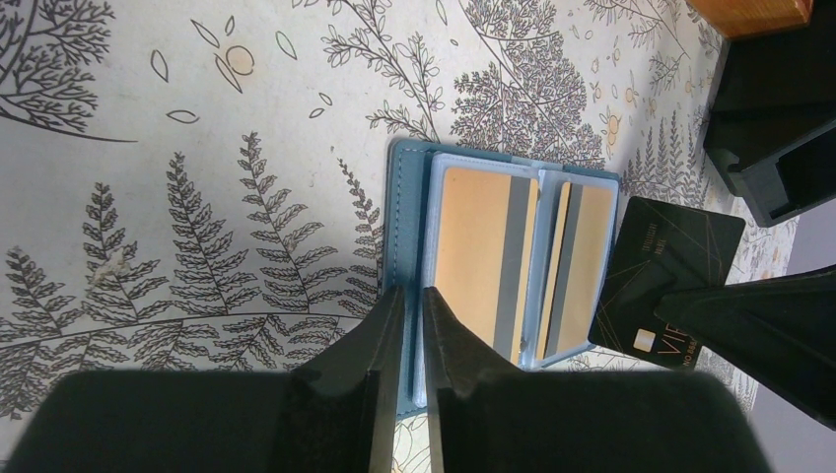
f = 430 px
**Fingertips to the card at pixel (x=677, y=241): how far?
(a) 153 millimetres (b) 79 millimetres (c) 41 millimetres**
(a) 153 millimetres

